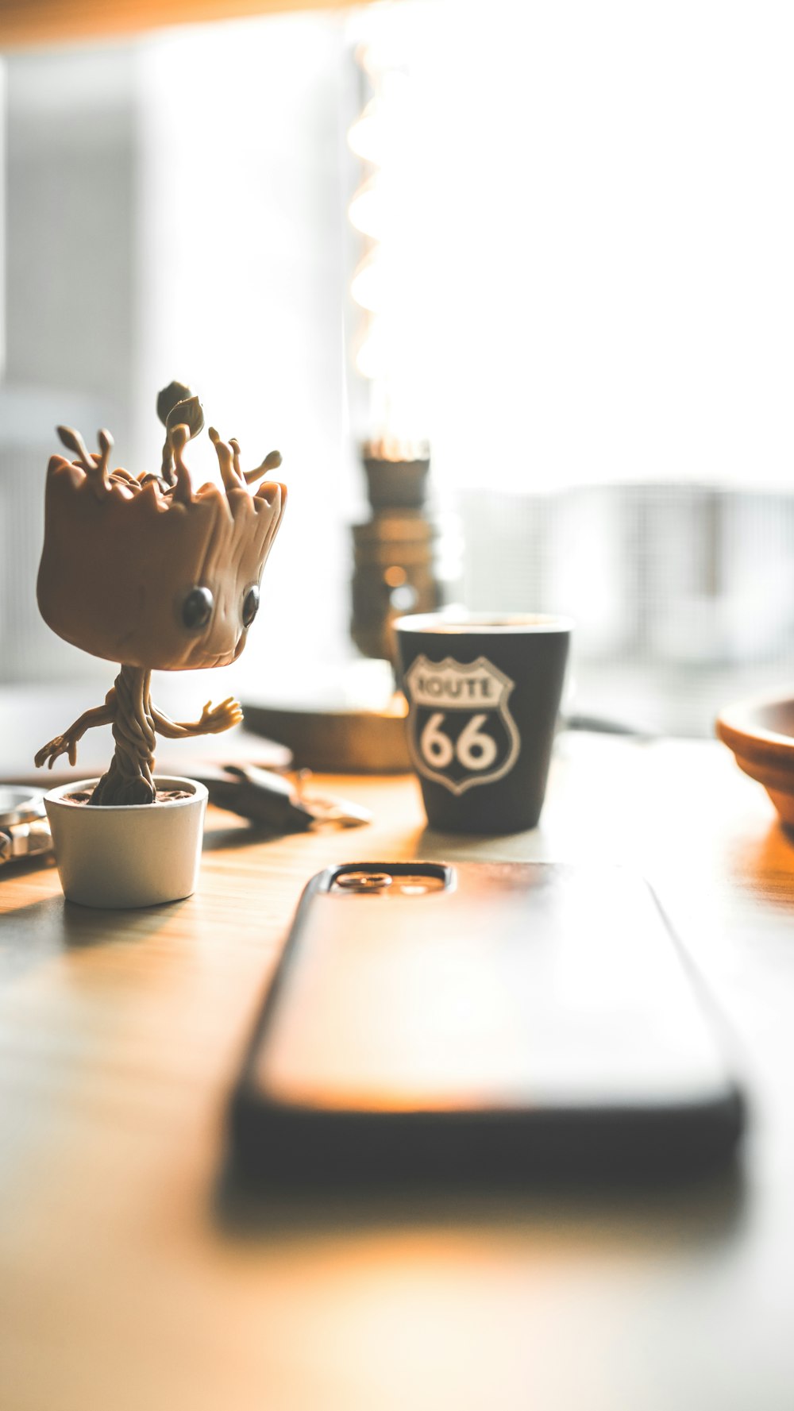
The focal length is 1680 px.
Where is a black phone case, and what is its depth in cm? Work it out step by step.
Position in the image: (472, 1129)
Edges: (239, 1082), (742, 1125)
Size in the image = √((742 - 239)² + (1125 - 1082)²) = 505 px
Real size ≈ 7.5 cm
Distance from the camera = focal length · real size / size in the image = 1680 · 7.5 / 505 = 25.0 cm
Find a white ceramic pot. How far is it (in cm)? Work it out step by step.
Position in the image: (127, 847)
Edges: (55, 850), (201, 844)
Size in the image = √((201 - 55)² + (850 - 844)²) = 146 px
Real size ≈ 3.1 cm
Distance from the camera = focal length · real size / size in the image = 1680 · 3.1 / 146 = 35.7 cm
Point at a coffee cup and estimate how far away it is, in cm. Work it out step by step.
Position in the image: (483, 713)
Edges: (483, 614), (483, 831)
Size in the image = 831 - 614 = 217 px
Real size ≈ 5.4 cm
Distance from the camera = focal length · real size / size in the image = 1680 · 5.4 / 217 = 41.8 cm
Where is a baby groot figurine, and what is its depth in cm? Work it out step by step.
Position in the image: (154, 582)
Edges: (120, 802), (179, 383)
Size in the image = √((179 - 120)² + (802 - 383)²) = 423 px
Real size ≈ 8.3 cm
Distance from the camera = focal length · real size / size in the image = 1680 · 8.3 / 423 = 33.0 cm
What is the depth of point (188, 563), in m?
0.33
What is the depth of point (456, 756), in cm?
42.1
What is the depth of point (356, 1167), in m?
0.25
